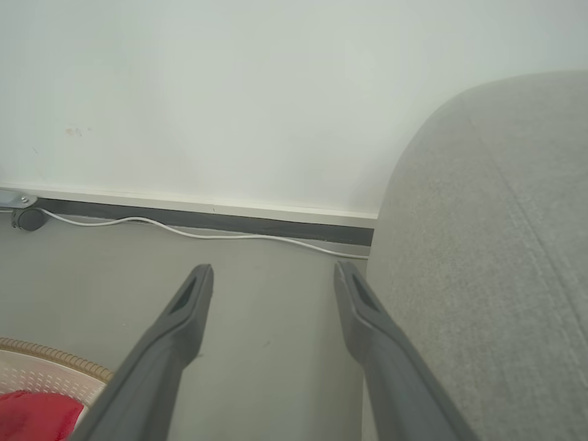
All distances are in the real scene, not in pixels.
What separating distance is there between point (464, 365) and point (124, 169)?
0.65 meters

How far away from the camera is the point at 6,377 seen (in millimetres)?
307

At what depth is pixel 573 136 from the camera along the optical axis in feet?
0.52

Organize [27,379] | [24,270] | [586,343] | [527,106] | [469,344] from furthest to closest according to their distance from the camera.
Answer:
[24,270] > [27,379] > [527,106] > [469,344] > [586,343]

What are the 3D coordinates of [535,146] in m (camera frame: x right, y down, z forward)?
(0.124, -0.038, 0.164)

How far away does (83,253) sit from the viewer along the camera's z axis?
1.952ft

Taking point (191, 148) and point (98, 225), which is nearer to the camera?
point (191, 148)

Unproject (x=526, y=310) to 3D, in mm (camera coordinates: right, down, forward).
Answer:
(83, 32, 109)

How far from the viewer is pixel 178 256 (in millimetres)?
584

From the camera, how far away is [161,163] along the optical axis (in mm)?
566

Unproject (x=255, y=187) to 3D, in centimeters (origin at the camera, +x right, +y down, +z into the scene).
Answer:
(-7.3, -6.1, 56.5)

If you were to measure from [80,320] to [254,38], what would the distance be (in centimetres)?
51.6

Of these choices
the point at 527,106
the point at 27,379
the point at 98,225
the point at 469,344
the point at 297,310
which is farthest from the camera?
the point at 98,225

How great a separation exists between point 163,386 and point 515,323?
11.9 centimetres

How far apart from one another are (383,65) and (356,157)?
5.27 inches

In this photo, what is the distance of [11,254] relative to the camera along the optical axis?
1.961 ft

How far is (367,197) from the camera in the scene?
1.771ft

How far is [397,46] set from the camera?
38.7 cm

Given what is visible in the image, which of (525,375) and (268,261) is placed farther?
(268,261)

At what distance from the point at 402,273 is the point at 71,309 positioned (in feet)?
1.82

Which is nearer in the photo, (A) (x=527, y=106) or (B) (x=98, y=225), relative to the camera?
(A) (x=527, y=106)

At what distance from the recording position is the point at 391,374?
0.217 ft

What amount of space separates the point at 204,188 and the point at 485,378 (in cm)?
55.4
